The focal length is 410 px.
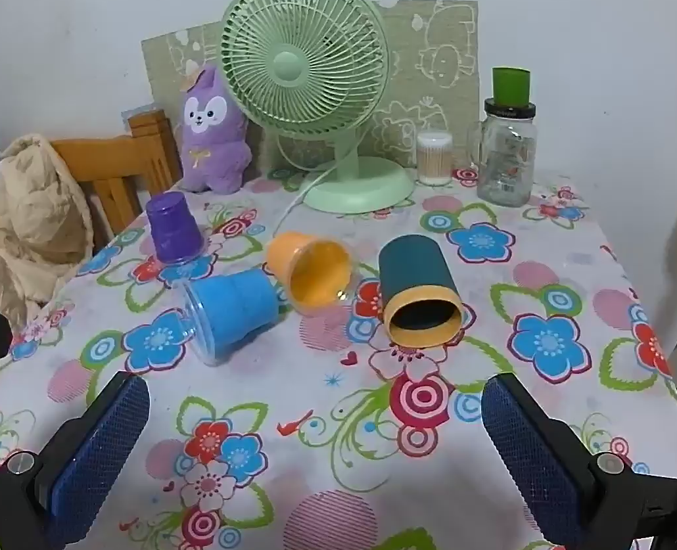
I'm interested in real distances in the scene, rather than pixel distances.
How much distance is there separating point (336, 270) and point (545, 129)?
46.2 centimetres

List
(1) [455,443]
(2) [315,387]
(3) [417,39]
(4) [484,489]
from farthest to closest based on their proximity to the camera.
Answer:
(3) [417,39] > (2) [315,387] > (1) [455,443] > (4) [484,489]

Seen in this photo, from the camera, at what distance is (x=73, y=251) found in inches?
30.78

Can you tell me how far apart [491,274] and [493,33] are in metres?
0.39

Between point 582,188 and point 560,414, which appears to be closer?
point 560,414

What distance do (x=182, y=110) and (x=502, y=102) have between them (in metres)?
0.52

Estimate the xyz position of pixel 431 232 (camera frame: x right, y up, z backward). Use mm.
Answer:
(117, 53, -496)

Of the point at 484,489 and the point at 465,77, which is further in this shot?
the point at 465,77

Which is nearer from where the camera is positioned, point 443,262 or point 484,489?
point 484,489

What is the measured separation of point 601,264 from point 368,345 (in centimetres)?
29.9

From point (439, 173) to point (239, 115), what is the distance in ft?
1.09

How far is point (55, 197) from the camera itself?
70.2 centimetres

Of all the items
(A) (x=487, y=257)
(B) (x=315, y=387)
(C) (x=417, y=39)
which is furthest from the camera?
(C) (x=417, y=39)

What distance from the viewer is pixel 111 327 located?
1.308 feet

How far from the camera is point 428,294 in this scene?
31.6 cm

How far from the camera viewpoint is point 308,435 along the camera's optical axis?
0.927 ft

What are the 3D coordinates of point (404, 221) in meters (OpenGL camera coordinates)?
(0.087, 0.069, -0.522)

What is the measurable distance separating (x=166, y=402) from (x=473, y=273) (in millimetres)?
330

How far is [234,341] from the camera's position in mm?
343

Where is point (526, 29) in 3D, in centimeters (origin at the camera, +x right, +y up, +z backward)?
(30.1, 37.8, -49.8)

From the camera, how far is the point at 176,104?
26.79 inches

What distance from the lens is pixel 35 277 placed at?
62.8cm

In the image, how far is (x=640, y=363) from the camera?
286mm
